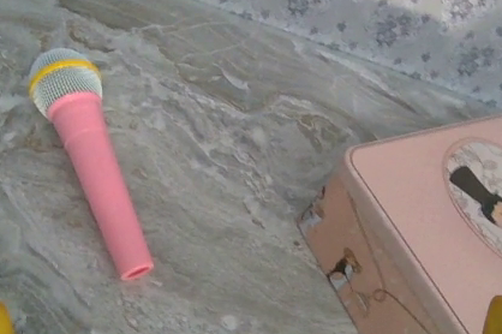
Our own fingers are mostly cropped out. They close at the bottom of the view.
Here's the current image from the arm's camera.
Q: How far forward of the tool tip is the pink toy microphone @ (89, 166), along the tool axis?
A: 0.208 meters
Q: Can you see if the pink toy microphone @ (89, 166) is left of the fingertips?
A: yes
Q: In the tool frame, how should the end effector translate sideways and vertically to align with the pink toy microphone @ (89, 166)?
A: 0.103 meters to the left / 0.074 meters down
